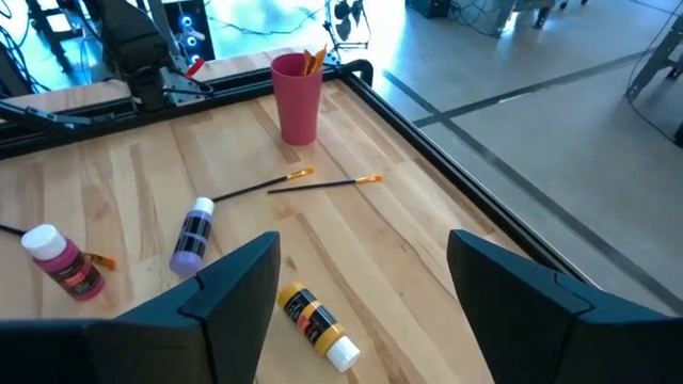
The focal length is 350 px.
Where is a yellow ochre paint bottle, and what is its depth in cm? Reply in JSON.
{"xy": [314, 320], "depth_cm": 34.4}
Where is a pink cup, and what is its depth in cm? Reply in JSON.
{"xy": [295, 86], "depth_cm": 49.5}
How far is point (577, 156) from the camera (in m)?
1.937
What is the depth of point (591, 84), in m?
2.493
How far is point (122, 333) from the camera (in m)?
0.039
